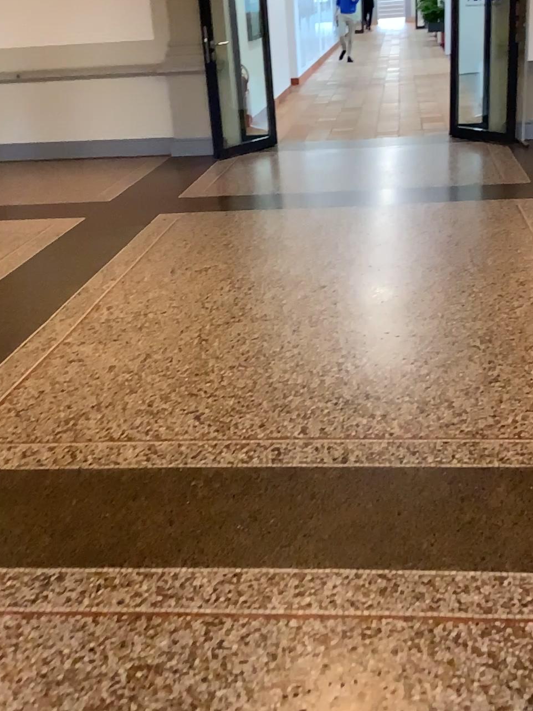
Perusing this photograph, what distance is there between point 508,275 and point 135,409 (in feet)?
6.96

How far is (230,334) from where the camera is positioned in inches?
159

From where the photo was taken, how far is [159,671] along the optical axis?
2.07 m

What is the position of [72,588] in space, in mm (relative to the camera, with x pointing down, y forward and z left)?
(610, 2368, 509)

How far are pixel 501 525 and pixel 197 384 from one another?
1.46 meters

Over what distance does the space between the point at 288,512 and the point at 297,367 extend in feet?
3.58

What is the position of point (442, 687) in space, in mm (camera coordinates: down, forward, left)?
(723, 1943, -384)

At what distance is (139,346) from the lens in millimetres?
3985

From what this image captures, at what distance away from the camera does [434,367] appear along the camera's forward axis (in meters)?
3.53

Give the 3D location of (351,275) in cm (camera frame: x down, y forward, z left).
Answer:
(-42, 465, -45)

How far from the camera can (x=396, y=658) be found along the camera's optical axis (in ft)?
6.69

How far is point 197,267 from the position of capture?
16.3 ft

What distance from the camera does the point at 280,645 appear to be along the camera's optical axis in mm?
2113

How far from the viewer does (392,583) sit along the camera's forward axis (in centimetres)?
228

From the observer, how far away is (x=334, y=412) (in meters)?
3.22

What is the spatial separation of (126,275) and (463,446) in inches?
102
